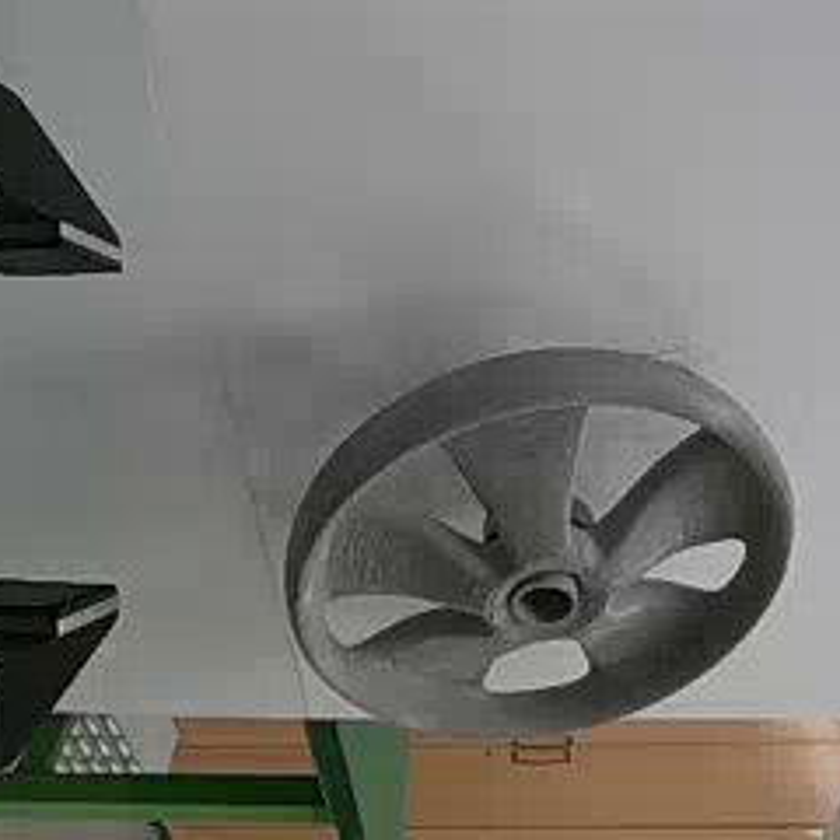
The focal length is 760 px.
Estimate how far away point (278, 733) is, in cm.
143.1
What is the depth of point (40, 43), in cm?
37.1
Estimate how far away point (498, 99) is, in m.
0.379
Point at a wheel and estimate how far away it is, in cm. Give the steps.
Location: (537, 463)
Edges: (288, 544), (789, 544)
Apparent size = 789 − 288 = 501 px
Actual size ≈ 26.8 cm
Depth = focal length × actual size / apparent size = 760 × 26.8 / 501 = 40.7 cm
